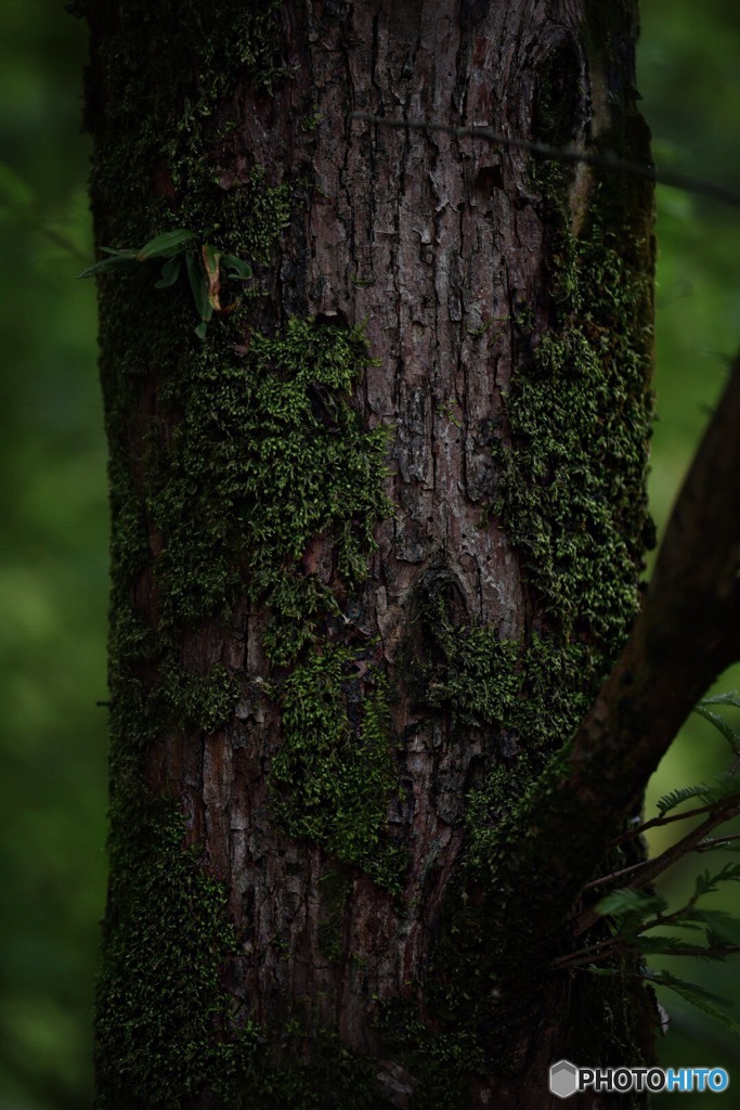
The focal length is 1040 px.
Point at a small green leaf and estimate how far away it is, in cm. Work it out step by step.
Position in the image: (631, 904)
Edge pixels: (594, 907), (666, 904)
Span in pixels = sqrt((666 - 594)**2 + (907 - 904)**2) = 72 px
True span ~ 4.0 cm
Distance from the camera = focal length * true span / span in pixels = 1040 * 4.0 / 72 = 57.8 cm
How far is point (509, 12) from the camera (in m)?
0.709
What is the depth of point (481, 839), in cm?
65.4
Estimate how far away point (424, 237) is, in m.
0.693
